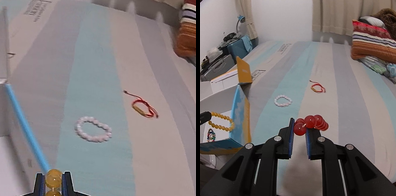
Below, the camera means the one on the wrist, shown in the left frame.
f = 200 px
Prompt: Compute the depth of the surface at (78,133) in camera coordinates. Reply in plain English.
Response: That's 39.0 cm.

Prompt: The surface at (2,163) or the surface at (97,23), farther from camera? Reply in plain English.
Response: The surface at (97,23).

Prompt: What's the depth of the surface at (108,139) in this frame? Reply in plain English.
Response: Roughly 40.0 cm from the viewpoint.

Prompt: How far is the surface at (78,133) away from the surface at (45,33)? Reply in plain English.
Response: I'd say 51.2 cm.

Prompt: I'd like the distance from the camera to the surface at (45,33). Reply in plain English.
Response: Close to 75.0 cm.

